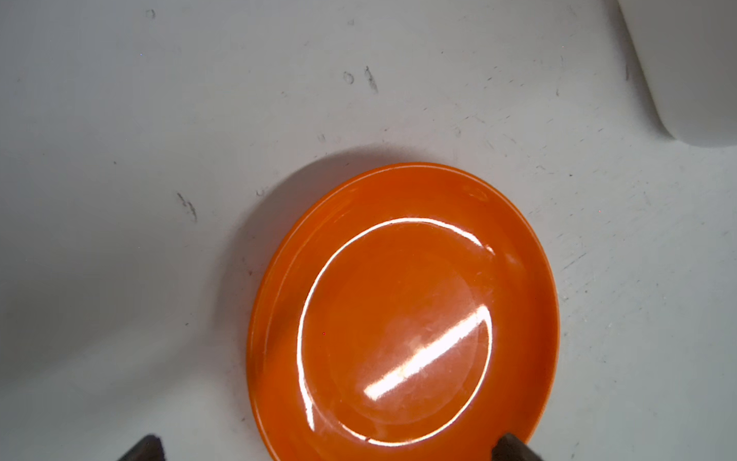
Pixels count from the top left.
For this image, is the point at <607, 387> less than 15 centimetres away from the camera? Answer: no
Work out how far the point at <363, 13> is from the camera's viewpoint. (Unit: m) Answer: In this image, the depth of the point at <363, 13> is roughly 0.163 metres.
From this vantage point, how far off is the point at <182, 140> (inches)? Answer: The range from the camera to the point at <182, 140> is 5.3 inches.
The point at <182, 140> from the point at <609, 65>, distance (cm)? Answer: The actual distance between the point at <182, 140> and the point at <609, 65> is close to 22.6 centimetres.
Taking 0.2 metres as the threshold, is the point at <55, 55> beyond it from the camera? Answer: no
